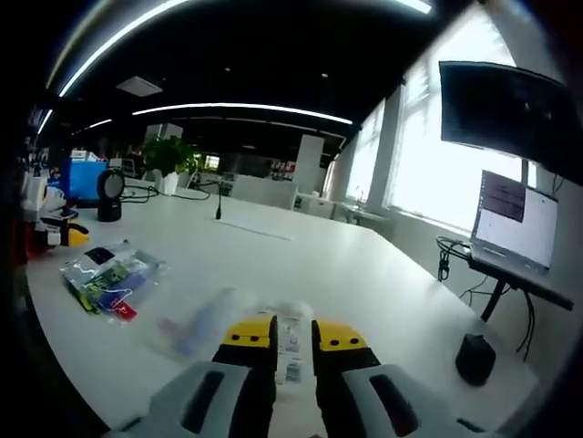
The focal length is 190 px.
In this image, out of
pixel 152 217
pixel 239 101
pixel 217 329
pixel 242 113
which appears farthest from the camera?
pixel 242 113

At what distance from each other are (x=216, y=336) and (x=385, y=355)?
0.190 m

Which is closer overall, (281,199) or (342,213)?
(281,199)

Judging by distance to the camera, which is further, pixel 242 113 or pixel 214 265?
pixel 242 113

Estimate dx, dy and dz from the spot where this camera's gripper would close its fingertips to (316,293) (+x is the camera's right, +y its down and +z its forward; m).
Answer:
(0.011, 0.053, 0.168)

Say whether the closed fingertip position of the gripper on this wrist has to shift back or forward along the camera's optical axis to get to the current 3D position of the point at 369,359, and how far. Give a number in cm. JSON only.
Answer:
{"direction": "back", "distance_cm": 6.6}

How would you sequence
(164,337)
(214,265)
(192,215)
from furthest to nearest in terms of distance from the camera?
(192,215), (214,265), (164,337)

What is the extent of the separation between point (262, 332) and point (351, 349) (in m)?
0.043

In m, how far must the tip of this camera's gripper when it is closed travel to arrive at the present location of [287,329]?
0.102

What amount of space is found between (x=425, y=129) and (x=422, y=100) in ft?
1.272

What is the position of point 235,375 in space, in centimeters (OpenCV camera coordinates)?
(-2.4, 5.4, 5.1)

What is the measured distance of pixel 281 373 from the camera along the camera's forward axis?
5.35 inches

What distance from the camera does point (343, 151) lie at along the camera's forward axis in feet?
15.746

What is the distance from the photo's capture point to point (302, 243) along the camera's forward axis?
1.820 ft

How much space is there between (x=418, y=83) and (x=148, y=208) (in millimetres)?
2519

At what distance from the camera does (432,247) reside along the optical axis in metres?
1.084

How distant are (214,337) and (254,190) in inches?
46.04

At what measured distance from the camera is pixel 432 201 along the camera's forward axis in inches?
48.32

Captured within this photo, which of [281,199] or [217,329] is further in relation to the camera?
[281,199]

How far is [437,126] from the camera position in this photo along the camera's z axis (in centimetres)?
116.1

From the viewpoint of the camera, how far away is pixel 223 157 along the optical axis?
470.8 cm

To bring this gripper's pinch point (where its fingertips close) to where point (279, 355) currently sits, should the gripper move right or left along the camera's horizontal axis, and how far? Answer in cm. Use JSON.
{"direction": "left", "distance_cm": 3.4}

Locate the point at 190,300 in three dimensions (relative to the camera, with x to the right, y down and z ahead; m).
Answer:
(-0.138, 0.093, 0.198)

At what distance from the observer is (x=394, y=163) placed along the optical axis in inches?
77.69

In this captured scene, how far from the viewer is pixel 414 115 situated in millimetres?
1554

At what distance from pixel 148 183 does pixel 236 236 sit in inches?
42.88

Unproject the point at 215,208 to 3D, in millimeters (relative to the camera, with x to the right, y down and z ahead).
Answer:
(-356, -68, 735)
